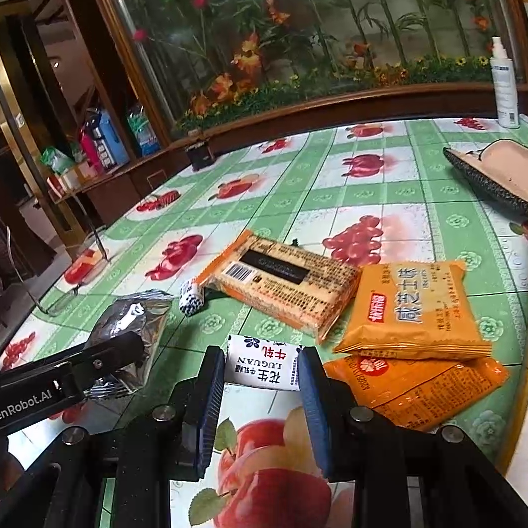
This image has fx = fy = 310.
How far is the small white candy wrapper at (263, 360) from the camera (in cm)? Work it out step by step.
Physical size ≈ 2.0 cm
Endpoints: (260, 387), (266, 340)
Apparent size = √((266 − 260)² + (387 − 340)²) = 47 px
Distance = focal length × physical size / apparent size = 310 × 2.0 / 47 = 13.2 cm
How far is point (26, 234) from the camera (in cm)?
292.4
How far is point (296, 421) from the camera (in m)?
0.155
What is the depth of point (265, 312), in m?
0.224
